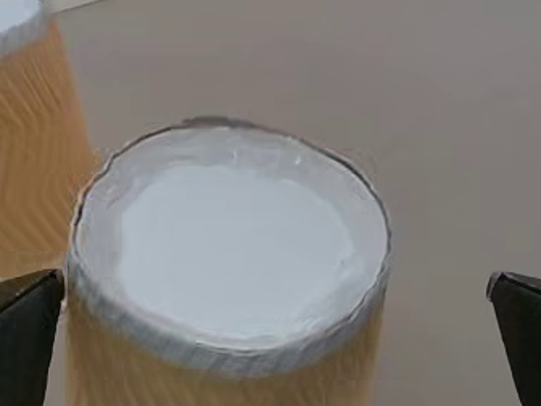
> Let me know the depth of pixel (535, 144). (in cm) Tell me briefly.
In camera coordinates, pixel (535, 144) has a depth of 26.8 cm.
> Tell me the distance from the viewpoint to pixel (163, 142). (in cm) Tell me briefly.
The estimated depth of pixel (163, 142) from the camera is 11.9 cm.
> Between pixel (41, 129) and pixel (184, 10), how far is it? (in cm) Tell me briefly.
A straight line from pixel (184, 10) to pixel (41, 129) would be 18.3 cm long.
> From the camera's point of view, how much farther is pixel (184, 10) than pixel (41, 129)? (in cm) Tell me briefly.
Depth-wise, pixel (184, 10) exceeds pixel (41, 129) by 16.5 cm.
